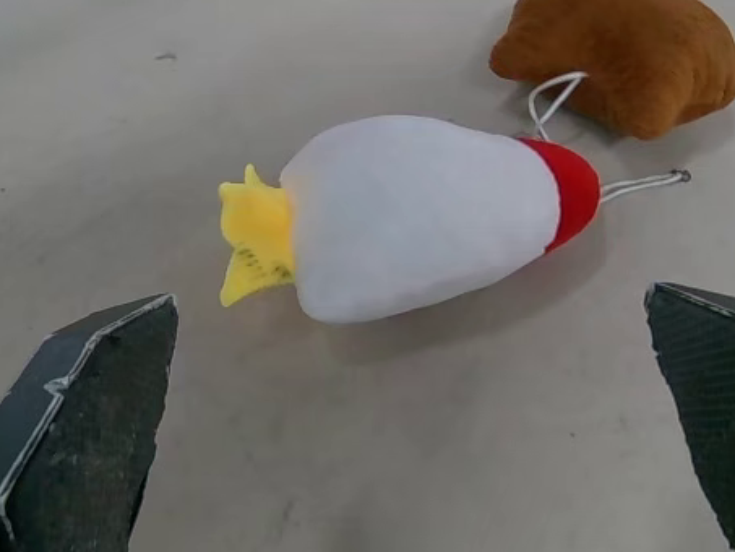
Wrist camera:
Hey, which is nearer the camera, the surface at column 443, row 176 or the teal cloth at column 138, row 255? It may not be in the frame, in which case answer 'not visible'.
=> not visible
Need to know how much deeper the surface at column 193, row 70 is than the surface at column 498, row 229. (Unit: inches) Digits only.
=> 3.3
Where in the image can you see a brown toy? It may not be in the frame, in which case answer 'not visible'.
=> column 625, row 46
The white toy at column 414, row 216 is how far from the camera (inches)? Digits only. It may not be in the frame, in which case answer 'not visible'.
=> 6.4
